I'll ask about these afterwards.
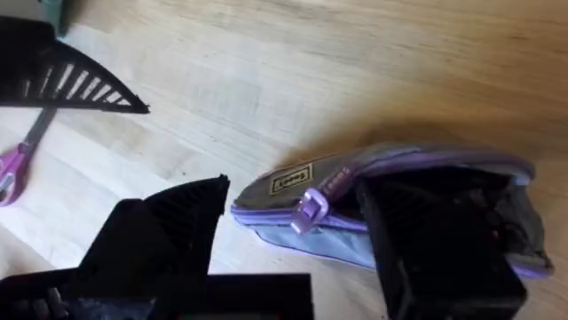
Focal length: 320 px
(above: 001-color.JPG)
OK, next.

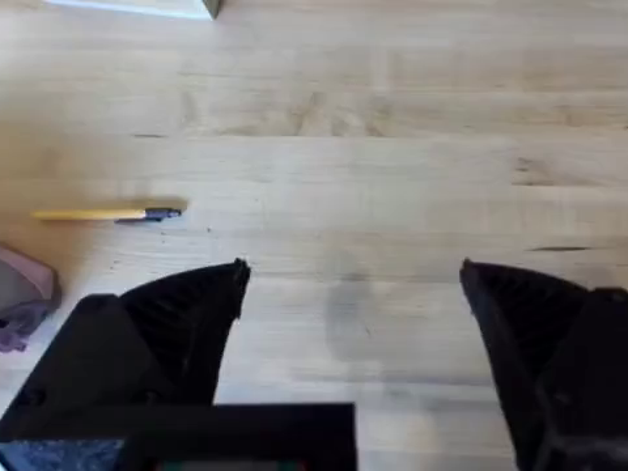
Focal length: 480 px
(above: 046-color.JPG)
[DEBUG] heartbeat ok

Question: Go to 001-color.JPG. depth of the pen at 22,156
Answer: 47.4 centimetres from the camera.

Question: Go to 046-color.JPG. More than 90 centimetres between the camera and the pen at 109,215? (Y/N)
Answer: N.

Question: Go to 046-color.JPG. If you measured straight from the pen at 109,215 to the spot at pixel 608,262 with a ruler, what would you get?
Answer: Close to 46.5 centimetres.

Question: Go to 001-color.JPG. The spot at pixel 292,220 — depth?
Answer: Around 20.9 centimetres.

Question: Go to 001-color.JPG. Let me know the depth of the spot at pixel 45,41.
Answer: Maybe 15.9 centimetres.

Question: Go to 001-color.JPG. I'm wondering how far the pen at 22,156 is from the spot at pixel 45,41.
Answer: Best guess: 41.8 centimetres.

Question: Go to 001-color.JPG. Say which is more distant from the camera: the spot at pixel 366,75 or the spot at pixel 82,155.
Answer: The spot at pixel 82,155, I'd say.

